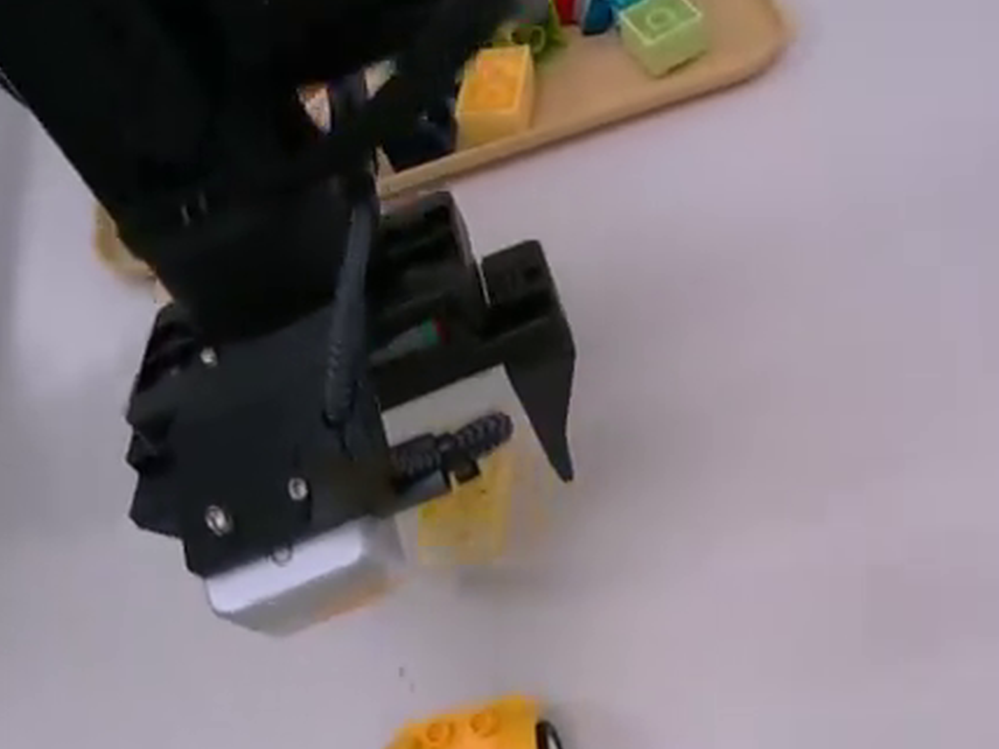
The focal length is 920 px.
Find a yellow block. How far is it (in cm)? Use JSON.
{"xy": [498, 101], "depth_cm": 45.1}
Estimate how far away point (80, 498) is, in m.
0.422
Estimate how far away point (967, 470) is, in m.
0.344
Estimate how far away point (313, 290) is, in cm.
23.5
